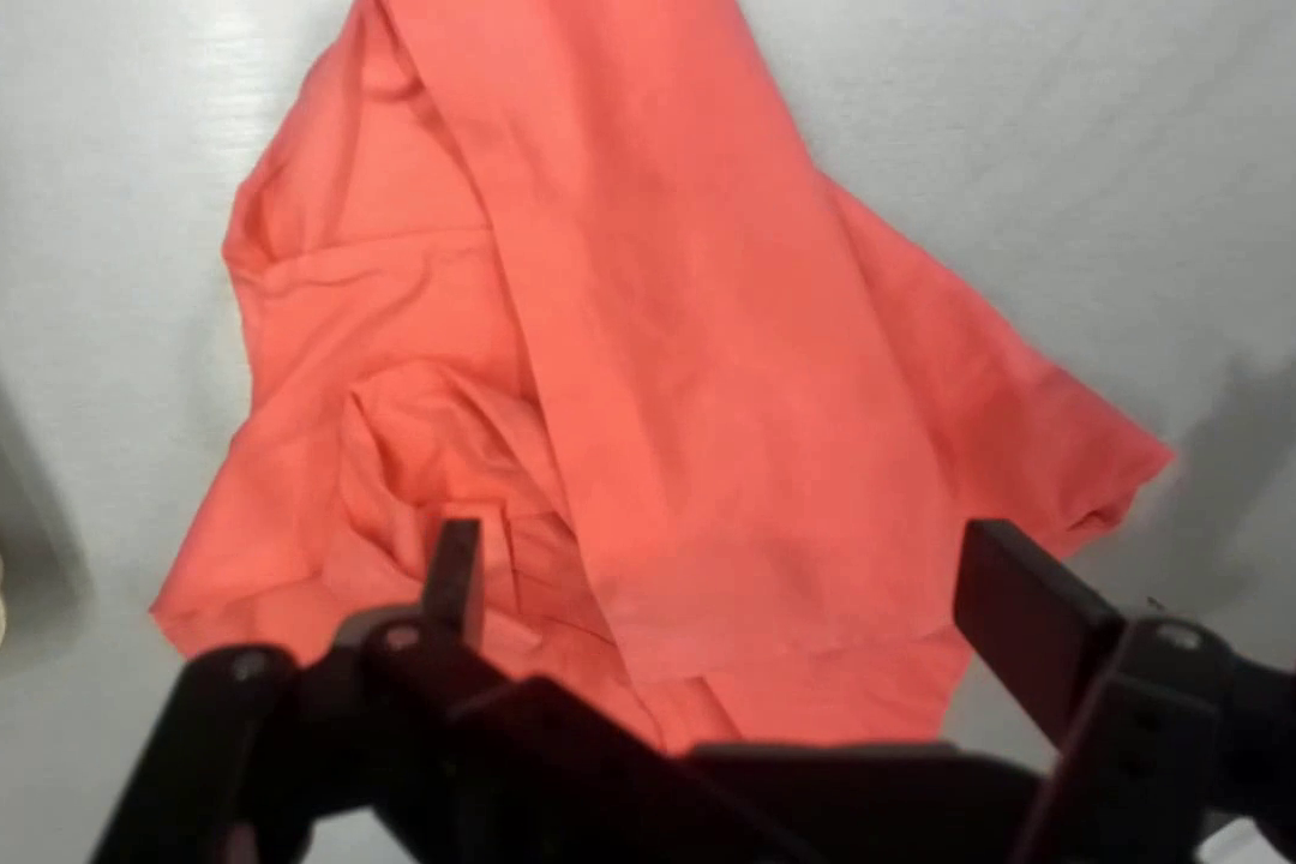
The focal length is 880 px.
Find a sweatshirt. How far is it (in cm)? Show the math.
Position in the image: (711, 396)
Endpoints: (233, 285), (1166, 464)
Apparent size = √((1166 - 233)² + (464 - 285)²) = 950 px
True size ≈ 38.5 cm
Depth = focal length · true size / apparent size = 880 · 38.5 / 950 = 35.7 cm
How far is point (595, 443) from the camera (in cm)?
34.1
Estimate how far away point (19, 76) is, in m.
0.350
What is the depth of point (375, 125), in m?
0.340
